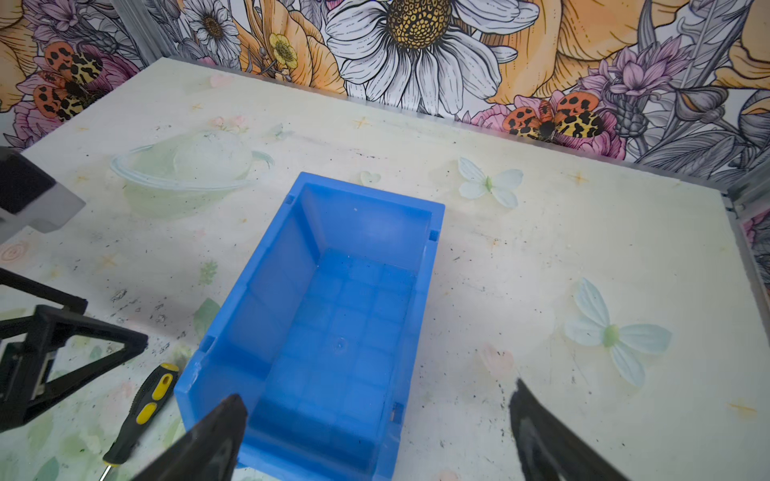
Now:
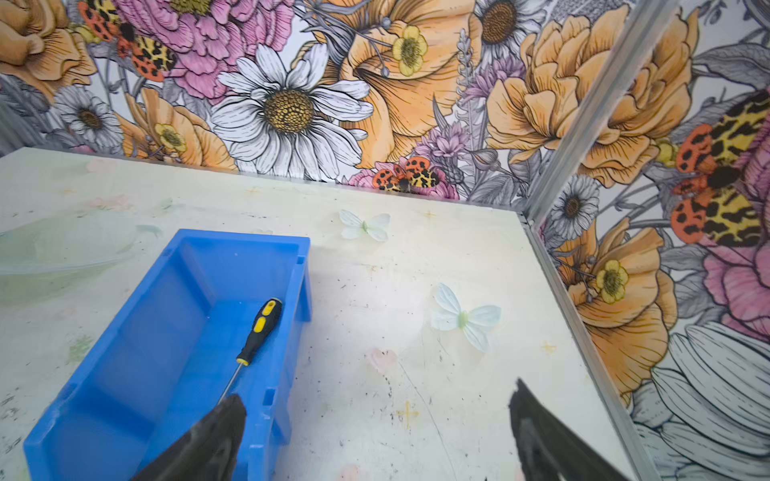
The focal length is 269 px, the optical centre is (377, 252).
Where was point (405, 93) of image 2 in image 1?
out of view
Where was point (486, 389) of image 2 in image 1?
[633, 436]
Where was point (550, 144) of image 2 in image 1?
out of view
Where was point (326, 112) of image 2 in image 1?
[467, 20]
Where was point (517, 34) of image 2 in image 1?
out of view
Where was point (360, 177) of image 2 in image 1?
[489, 115]
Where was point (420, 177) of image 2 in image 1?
[575, 122]
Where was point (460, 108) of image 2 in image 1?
[692, 13]
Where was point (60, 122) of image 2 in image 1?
[188, 30]
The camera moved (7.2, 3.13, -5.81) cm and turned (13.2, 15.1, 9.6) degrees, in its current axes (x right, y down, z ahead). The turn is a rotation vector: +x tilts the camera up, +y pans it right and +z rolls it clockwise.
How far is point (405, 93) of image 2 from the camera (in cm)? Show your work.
Same point in image 1: out of view, so can't triangulate
Depth ≈ 50.8 cm
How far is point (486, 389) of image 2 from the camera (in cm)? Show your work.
Same point in image 1: (633, 436)
Lens distortion: small, but non-square pixels can throw off triangulation
Depth ≈ 34.1 cm
